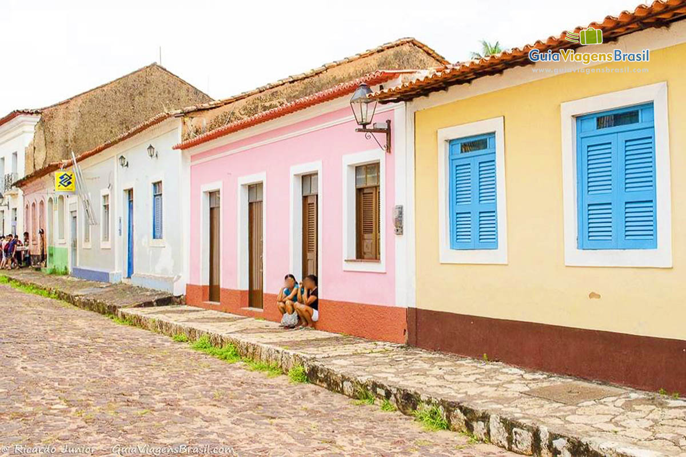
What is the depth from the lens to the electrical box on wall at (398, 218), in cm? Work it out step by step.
Opposite edges: (398, 204), (398, 235)
Actual size parallel to the image plane ≈ 37.7 cm
Size in the image = 235 - 204 = 31 px
Focal length ≈ 780 px
Depth = focal length * actual size / size in the image = 780 * 37.7 / 31 = 948.6 cm
